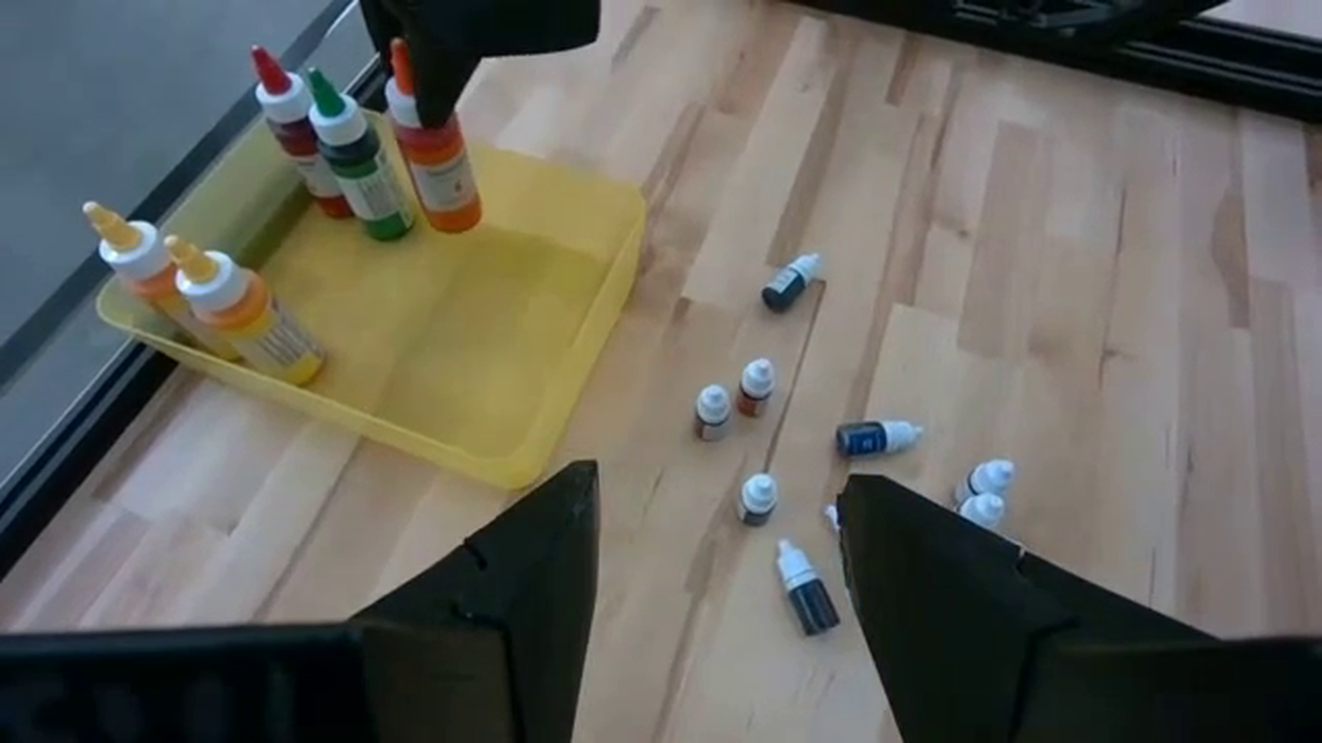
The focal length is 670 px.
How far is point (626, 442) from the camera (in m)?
0.388
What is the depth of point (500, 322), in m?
0.424
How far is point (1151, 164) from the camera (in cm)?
49.3
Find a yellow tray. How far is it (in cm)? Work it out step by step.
Pixel: (461, 320)
Endpoints: (190, 194), (600, 350)
Apparent size = sqrt((600 - 190)^2 + (350 - 194)^2) = 439 px
Actual size: about 26.2 cm
Distance = focal length * actual size / apparent size = 670 * 26.2 / 439 = 40.0 cm
